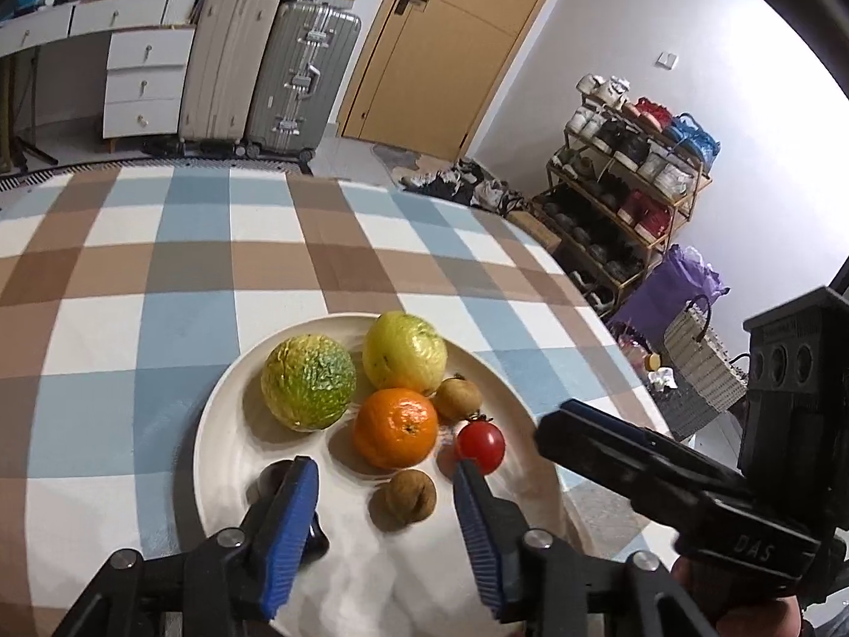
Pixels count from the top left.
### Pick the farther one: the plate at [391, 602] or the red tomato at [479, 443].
the red tomato

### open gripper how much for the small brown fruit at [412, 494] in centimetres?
2.7 cm

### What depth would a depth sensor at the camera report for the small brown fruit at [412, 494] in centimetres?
18.4 cm

